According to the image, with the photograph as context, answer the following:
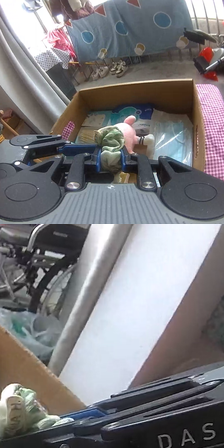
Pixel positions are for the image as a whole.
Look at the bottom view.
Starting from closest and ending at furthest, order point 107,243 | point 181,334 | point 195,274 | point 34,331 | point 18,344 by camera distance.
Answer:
point 18,344, point 195,274, point 107,243, point 181,334, point 34,331

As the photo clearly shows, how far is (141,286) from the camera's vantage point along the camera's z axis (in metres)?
1.040

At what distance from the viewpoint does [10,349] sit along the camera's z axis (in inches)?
13.00

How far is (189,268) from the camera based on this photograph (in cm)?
94.3

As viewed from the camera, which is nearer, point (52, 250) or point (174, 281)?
point (174, 281)

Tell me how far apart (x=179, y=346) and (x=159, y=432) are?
1.180 m

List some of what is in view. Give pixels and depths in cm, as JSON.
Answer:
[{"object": "folded wheelchair", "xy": [27, 250], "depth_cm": 114.7}]

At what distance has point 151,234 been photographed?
3.279 feet

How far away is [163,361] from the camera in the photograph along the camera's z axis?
1.200 meters

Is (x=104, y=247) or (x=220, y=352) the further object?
(x=220, y=352)

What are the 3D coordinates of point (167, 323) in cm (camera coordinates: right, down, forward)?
(18.3, -4.2, 100.3)

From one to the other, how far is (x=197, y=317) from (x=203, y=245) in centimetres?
38.0

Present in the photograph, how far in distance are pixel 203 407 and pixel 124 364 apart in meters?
1.014

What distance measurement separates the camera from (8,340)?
0.329 meters

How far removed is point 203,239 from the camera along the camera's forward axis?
2.973 feet

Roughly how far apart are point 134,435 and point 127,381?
101.0cm

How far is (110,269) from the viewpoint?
1.101 meters

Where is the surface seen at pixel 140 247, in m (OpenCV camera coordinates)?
(0.108, -0.297, 1.026)
